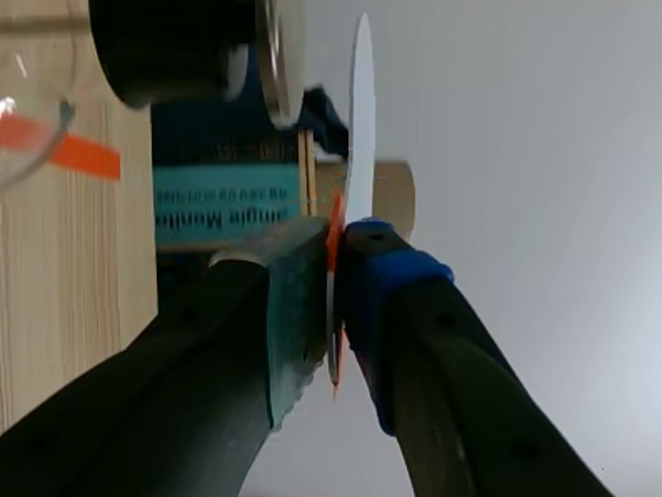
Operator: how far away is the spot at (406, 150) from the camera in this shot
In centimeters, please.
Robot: I'd say 116.3 cm.
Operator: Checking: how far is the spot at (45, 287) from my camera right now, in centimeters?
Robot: 34.6 cm from the camera.
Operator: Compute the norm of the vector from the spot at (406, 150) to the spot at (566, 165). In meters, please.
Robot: About 0.299 m.
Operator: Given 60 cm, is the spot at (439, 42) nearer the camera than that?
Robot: no
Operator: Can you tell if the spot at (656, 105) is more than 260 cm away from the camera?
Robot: no
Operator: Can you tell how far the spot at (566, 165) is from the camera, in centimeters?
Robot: About 116.4 cm.
